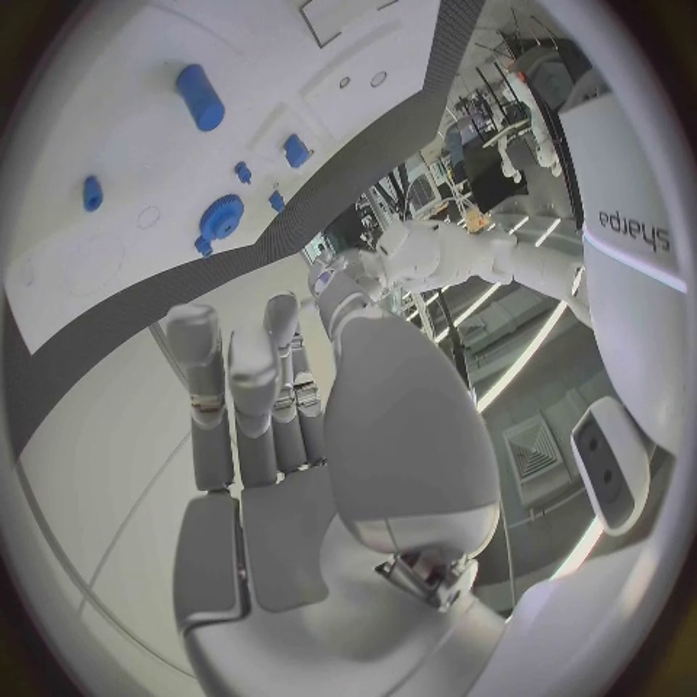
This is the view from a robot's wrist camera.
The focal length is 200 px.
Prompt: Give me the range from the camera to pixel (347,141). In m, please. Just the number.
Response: 0.249

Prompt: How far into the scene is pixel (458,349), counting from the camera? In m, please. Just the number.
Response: 0.701

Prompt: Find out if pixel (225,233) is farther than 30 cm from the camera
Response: No.

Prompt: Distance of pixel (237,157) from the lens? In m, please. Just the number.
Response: 0.146

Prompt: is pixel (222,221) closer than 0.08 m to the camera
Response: No.

